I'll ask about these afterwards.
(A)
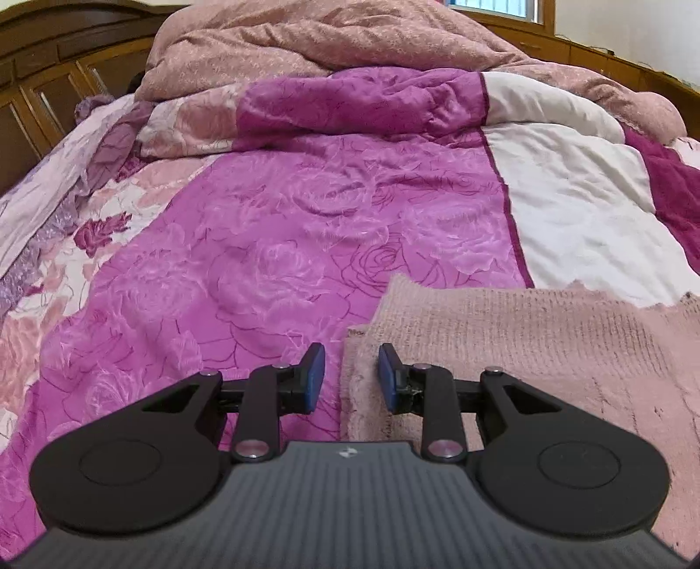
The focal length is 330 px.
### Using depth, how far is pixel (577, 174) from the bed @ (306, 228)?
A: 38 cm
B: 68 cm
A

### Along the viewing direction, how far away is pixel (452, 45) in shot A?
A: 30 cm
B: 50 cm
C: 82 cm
B

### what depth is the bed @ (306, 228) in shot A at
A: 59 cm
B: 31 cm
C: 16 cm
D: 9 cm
B

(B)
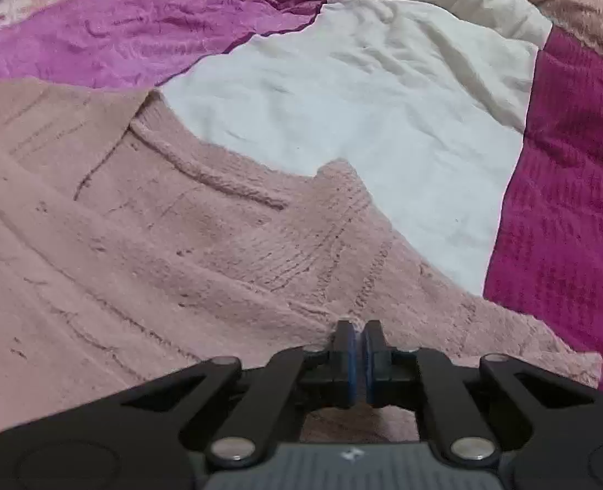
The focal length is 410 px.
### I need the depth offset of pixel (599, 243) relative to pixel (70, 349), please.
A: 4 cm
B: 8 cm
B

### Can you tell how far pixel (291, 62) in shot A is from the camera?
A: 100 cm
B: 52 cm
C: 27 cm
B

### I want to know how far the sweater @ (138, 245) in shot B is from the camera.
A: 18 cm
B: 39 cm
A

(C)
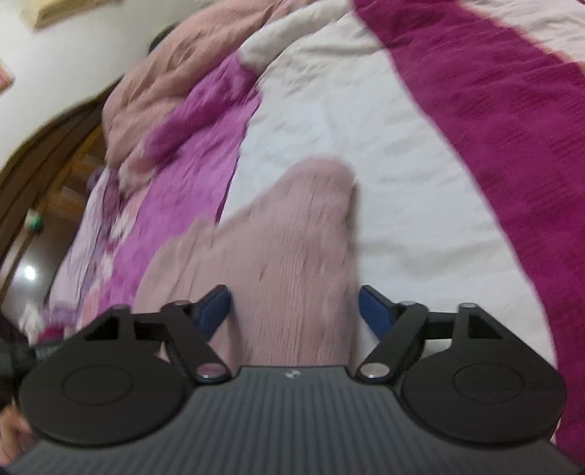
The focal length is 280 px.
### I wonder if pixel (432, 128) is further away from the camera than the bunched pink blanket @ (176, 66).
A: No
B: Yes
A

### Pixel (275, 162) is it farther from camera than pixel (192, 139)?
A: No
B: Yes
A

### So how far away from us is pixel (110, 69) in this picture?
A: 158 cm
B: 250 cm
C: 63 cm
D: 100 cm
A

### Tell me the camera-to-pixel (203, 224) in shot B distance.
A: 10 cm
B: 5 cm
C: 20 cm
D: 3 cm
C

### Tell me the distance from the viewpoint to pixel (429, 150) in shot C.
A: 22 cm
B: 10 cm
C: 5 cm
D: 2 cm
A

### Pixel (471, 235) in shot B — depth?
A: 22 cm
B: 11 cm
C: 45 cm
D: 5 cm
A

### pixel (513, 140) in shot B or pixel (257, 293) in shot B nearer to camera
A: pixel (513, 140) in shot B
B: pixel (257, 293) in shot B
B

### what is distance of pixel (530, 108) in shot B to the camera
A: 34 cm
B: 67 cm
A

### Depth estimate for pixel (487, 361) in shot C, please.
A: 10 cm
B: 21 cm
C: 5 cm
C

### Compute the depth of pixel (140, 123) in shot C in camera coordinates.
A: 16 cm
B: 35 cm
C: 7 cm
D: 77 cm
D

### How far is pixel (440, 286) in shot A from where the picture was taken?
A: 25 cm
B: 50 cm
A

